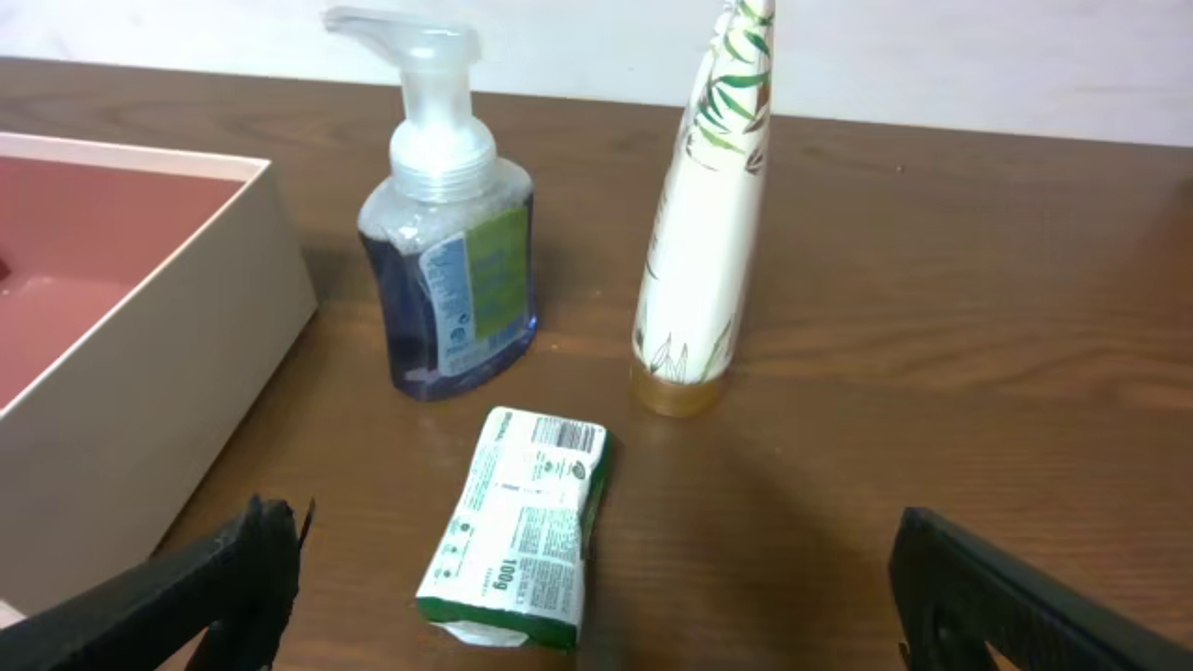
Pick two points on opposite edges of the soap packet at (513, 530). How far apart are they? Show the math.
Real span ≈ 4.9 cm
Edges: (452, 519), (586, 543)
Span in pixels = √((586 - 452)² + (543 - 519)²) = 136 px
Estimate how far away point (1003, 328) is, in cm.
35.6
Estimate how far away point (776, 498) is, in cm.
26.6
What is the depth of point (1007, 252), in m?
0.416
